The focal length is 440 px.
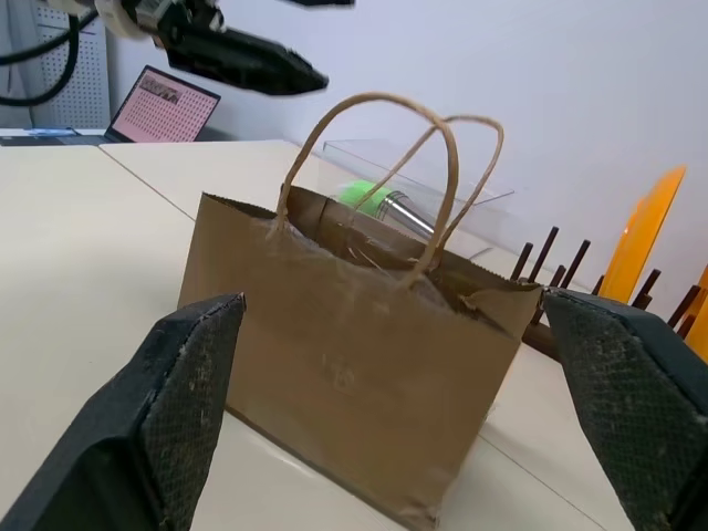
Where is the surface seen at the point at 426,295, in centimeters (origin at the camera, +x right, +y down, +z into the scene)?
(3.9, 1.5, 21.8)

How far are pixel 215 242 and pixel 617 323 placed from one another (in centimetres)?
22.5

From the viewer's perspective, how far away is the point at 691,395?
60 millimetres

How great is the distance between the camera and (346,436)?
0.242 m

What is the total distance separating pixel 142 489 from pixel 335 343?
17.8cm

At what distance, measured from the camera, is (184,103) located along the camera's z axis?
0.990m

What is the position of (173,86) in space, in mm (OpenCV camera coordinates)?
(-422, -428, 1023)

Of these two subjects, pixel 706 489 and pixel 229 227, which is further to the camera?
pixel 229 227

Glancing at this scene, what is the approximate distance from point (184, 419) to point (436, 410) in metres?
0.174

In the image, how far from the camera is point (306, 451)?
25.6cm

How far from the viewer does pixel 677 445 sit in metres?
0.061

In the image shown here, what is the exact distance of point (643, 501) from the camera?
0.069 m

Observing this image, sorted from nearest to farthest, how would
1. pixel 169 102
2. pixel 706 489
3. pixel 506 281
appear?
1. pixel 706 489
2. pixel 506 281
3. pixel 169 102

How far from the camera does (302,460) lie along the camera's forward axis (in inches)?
10.14

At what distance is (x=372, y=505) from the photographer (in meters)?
0.243

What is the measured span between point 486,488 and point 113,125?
1.167 meters

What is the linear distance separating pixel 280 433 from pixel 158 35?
0.240 metres

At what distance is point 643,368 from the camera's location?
6.8cm

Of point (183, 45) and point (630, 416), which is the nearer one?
point (630, 416)

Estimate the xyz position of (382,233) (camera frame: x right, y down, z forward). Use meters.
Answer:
(0.019, -0.018, 0.251)

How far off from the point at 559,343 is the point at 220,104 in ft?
3.485

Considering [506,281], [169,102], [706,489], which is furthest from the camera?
[169,102]
